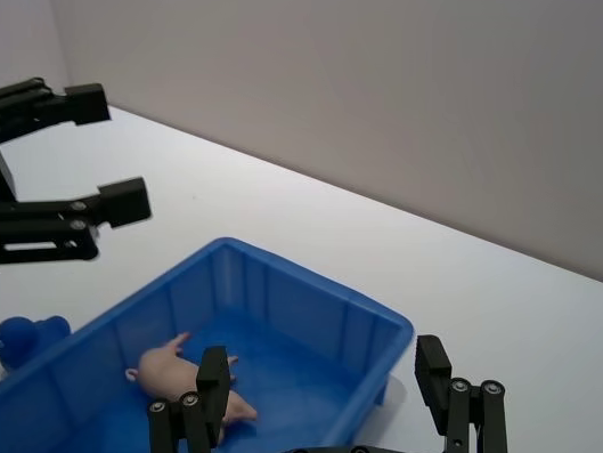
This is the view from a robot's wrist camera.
How far is the point at (337, 350) from the point at (308, 108), in m?
0.344
am i right that the point at (206, 354) is further from camera than the point at (337, 350)
No.
Report the depth difference of the point at (595, 203) with respect to the point at (364, 348). Measure in m.
0.111
